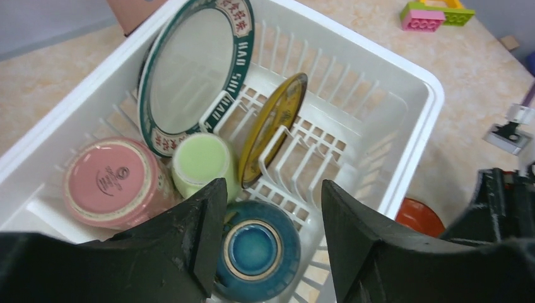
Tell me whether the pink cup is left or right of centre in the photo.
left

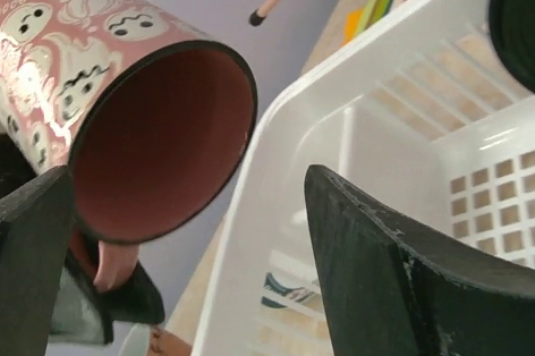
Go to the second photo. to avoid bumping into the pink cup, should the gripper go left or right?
right

